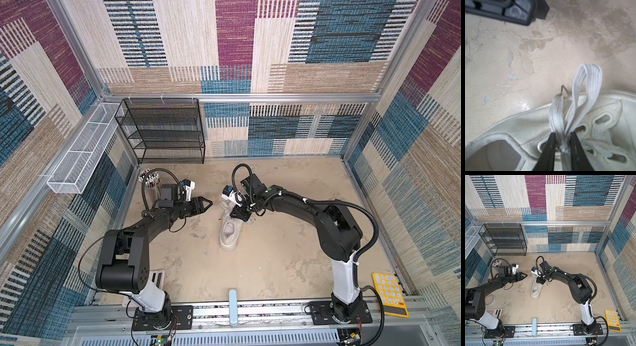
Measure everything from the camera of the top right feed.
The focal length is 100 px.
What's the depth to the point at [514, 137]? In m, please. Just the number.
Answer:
0.10
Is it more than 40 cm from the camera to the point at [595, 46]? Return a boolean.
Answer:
false
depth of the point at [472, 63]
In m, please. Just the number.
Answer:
0.25
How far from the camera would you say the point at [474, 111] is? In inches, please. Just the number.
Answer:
9
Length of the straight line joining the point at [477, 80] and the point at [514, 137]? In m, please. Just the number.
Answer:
0.19
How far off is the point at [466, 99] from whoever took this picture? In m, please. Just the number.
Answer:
0.23
